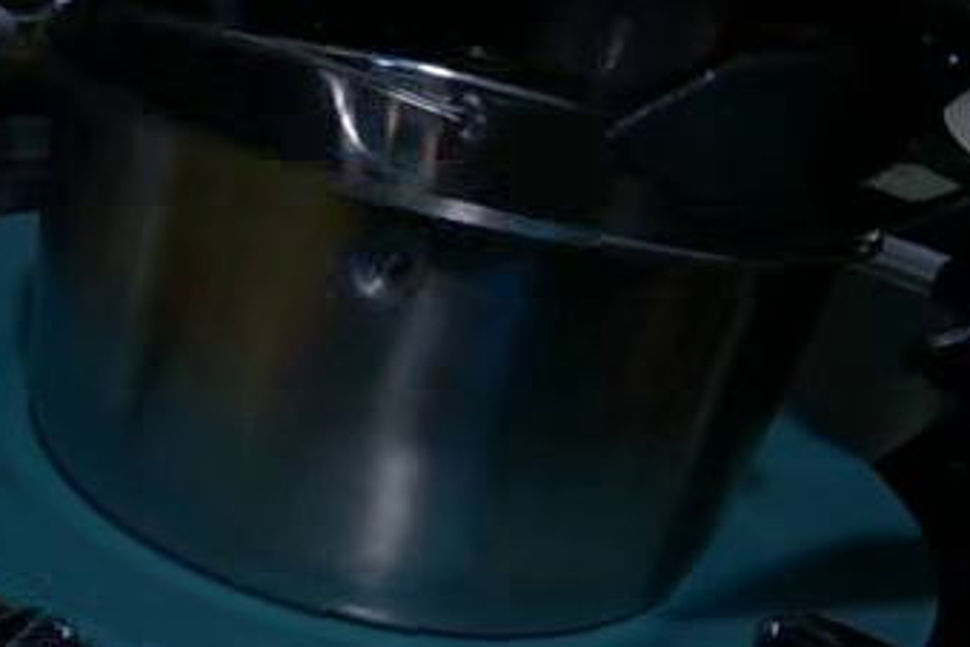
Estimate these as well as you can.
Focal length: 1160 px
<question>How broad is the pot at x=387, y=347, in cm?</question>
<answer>Probably around 12.8 cm.</answer>
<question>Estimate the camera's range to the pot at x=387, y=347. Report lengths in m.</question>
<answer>It's about 0.167 m away.</answer>
